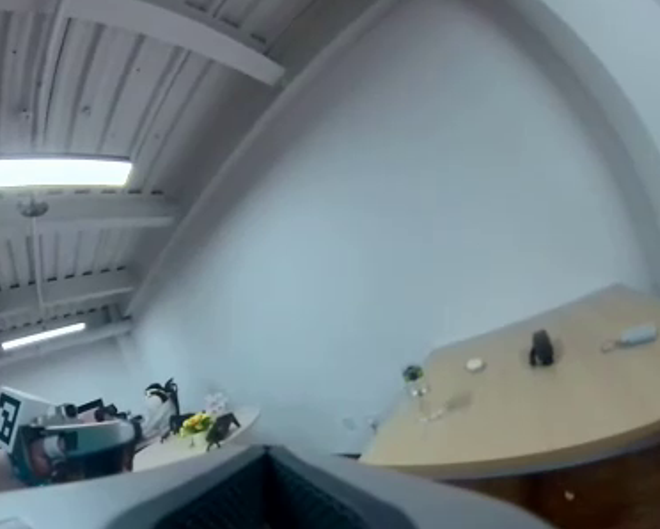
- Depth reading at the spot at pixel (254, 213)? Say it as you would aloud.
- One hundred eighty-seven centimetres
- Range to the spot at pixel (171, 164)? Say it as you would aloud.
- One hundred ninety-nine centimetres
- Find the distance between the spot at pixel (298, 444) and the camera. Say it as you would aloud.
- One hundred eighty-five centimetres
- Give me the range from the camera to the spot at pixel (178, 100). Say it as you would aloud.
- One hundred fifty-two centimetres
